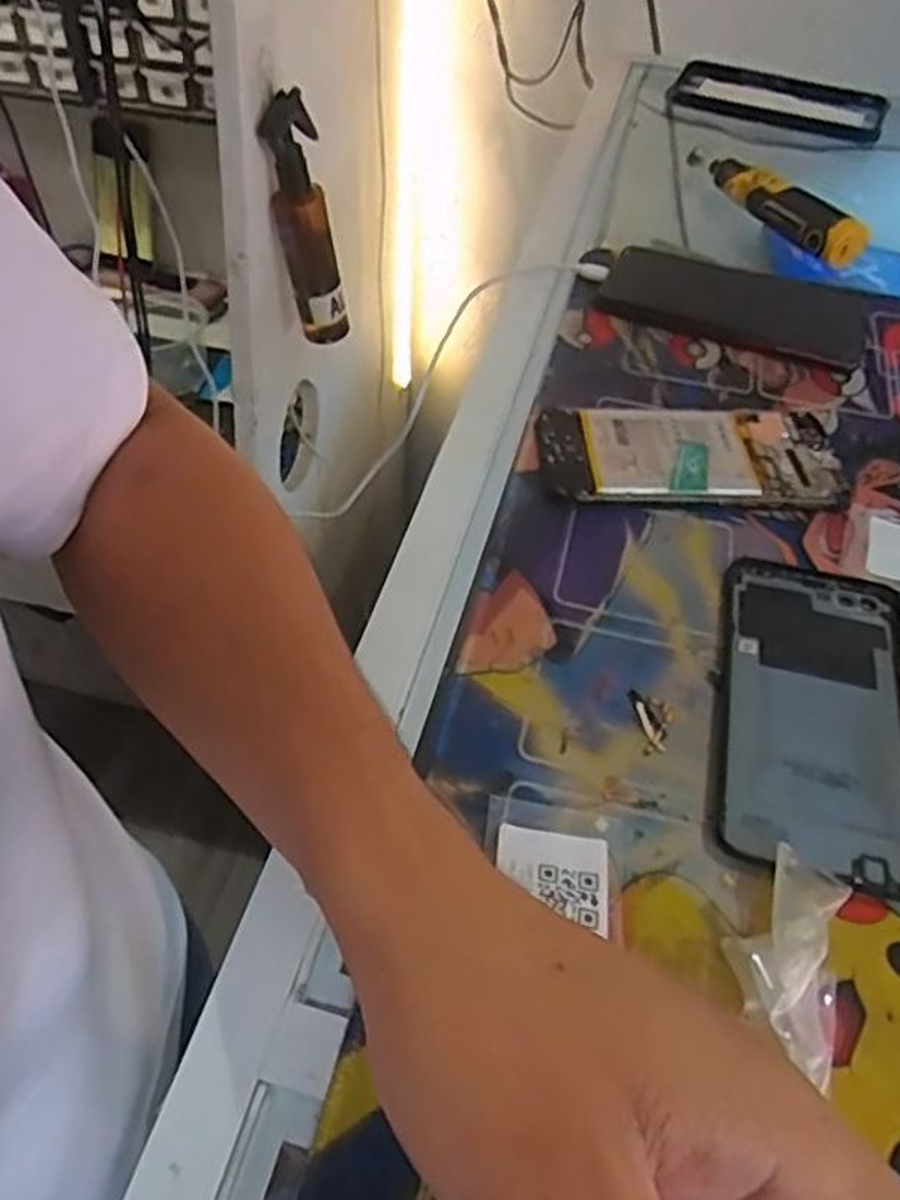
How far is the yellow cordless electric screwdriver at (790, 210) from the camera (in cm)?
59.4
